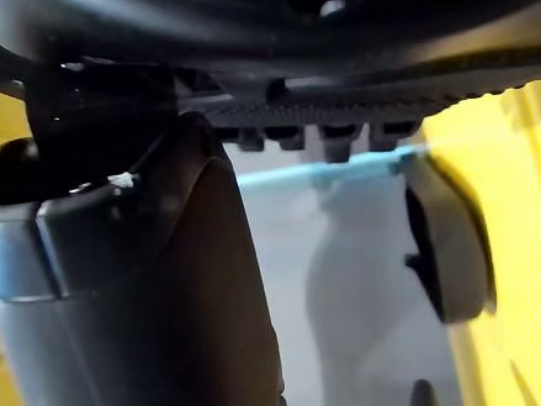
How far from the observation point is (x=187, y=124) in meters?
0.07

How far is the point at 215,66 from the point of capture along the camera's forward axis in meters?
0.06

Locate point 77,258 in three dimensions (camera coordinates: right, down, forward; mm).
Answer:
(-29, 8, 56)

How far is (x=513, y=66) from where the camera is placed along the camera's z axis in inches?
2.67

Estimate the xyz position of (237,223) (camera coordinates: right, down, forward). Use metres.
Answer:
(-0.007, 0.005, 0.082)

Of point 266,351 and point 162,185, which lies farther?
point 266,351

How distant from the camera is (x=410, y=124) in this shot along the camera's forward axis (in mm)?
89

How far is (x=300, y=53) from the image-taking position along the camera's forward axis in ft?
0.20

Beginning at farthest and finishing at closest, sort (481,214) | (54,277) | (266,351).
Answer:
(481,214) > (266,351) > (54,277)

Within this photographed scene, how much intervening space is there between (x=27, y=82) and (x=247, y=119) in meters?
0.04

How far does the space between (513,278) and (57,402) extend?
0.25 m

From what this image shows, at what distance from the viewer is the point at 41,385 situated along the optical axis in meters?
0.06

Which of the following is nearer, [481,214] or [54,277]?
[54,277]

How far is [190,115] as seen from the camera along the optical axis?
7.4cm

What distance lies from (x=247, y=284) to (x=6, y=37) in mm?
64

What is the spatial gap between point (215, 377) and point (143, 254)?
1.01 inches

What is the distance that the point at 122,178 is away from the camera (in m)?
0.06

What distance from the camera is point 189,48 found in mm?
60

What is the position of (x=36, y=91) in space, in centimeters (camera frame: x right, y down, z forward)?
(-4.1, -1.9, 6.5)

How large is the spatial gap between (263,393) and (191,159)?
52 millimetres

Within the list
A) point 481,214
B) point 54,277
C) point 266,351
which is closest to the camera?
point 54,277

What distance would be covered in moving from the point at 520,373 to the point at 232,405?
0.26 m
